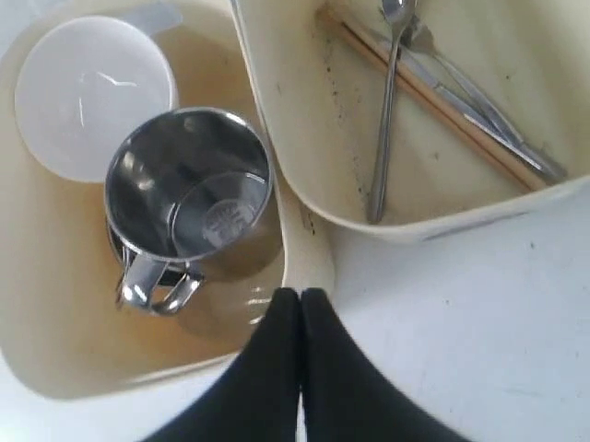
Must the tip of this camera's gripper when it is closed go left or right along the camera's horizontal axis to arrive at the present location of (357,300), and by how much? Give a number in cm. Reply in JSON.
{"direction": "right", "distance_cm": 4.6}

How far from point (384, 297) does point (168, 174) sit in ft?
0.589

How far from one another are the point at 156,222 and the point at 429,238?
0.630 feet

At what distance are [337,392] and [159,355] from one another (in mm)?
294

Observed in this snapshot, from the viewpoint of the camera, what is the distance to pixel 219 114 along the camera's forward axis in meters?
0.228

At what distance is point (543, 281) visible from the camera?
0.999ft

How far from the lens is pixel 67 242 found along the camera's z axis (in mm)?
311

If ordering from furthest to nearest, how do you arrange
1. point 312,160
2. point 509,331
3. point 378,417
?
1. point 509,331
2. point 312,160
3. point 378,417

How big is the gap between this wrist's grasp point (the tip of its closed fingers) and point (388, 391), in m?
0.049

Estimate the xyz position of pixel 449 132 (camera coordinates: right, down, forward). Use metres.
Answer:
(0.117, -0.051, 0.341)

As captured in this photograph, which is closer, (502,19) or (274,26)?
(274,26)

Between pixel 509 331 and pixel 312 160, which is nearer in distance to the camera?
pixel 312 160

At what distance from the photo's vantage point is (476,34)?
0.349 meters

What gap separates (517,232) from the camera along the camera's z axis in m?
0.315

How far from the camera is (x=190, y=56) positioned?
36.3cm

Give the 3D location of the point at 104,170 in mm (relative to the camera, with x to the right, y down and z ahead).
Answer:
(-126, -20, 305)

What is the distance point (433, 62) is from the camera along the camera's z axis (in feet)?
1.156

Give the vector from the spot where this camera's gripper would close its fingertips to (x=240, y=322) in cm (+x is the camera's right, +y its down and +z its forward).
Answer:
(-4.3, 6.4, 23.6)

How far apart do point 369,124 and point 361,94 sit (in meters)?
0.027

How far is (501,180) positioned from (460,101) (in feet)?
0.212

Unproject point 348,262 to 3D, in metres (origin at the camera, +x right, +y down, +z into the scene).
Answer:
(0.042, 0.048, 0.346)

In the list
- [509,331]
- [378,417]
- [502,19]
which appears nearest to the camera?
[378,417]

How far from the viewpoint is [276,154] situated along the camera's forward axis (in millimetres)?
221

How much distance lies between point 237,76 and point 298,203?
0.178 metres

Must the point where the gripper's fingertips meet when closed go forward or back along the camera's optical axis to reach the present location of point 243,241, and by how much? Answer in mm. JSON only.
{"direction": "forward", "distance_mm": 100}

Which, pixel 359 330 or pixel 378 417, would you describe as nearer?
pixel 378 417

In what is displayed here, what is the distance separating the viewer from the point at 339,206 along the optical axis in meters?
0.293
